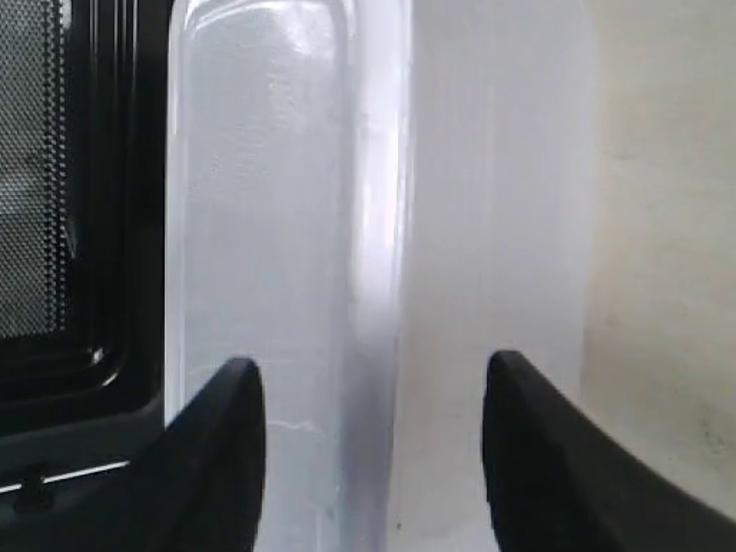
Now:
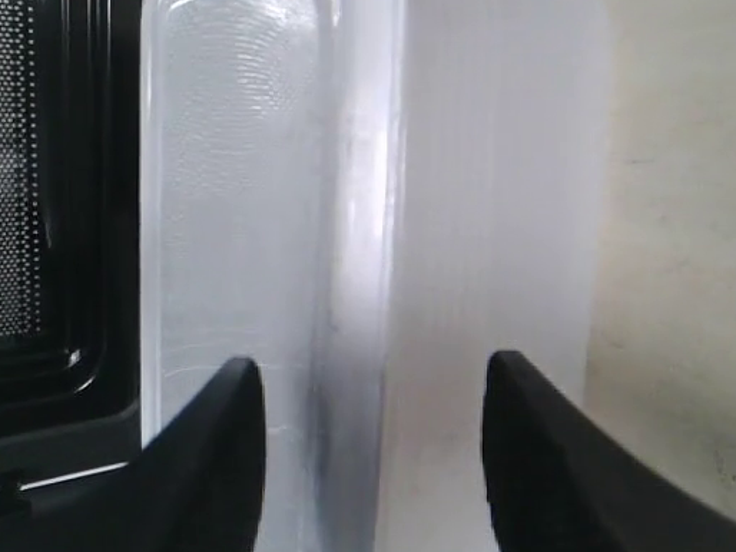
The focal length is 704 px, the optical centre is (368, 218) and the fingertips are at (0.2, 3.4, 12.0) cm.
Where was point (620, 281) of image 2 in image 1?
[612, 265]
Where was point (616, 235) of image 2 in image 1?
[605, 224]
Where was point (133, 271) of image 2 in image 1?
[158, 273]
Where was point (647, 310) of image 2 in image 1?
[637, 290]
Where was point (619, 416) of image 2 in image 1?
[615, 388]
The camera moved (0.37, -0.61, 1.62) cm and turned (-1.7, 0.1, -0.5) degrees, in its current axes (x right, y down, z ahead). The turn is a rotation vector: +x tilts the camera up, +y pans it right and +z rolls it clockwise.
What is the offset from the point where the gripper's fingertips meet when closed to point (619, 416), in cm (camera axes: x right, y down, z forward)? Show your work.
In image 1: (615, 388)
Lens distortion: small
Corrected for the turn = (615, 388) rotated by (1.7, -0.1, 0.5) degrees = (611, 368)
Parallax in y = 368 - 416 = -48 px
Pixels from centre = 368 - 218 = 150 px
Depth = (focal length × move down - pixels from centre × move ahead) / parallax = (704 × (-0.61) - 150 × 1.62) / (-48) = (-429.44 - 243) / (-48) = -672.44 / (-48) = 14.0 cm
Right of the camera = (x - centre x) × depth / focal length = (619 - 368) × 14.0 / 704 = 5.0 cm
Down from the camera = (y - centre y) × depth / focal length = (416 - 218) × 14.0 / 704 = 3.9 cm
From the fingertips = (right, down, depth) - fingertips = (5.0, 3.9, 14.0) - (0.2, 3.4, 12.0) = (4.8, 0.5, 2.0) cm
Would the fingertips close on that exact spot? no
